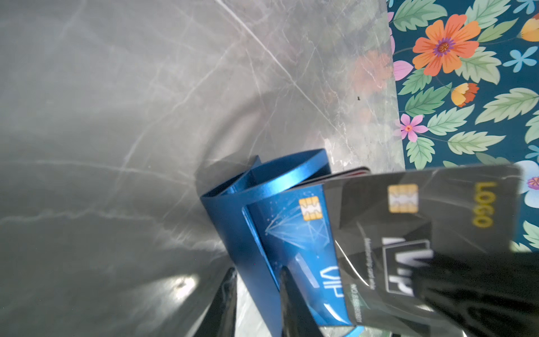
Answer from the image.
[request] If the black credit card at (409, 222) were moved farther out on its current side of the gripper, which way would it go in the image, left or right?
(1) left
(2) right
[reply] 2
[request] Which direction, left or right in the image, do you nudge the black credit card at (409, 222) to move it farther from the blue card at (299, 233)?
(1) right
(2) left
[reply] 1
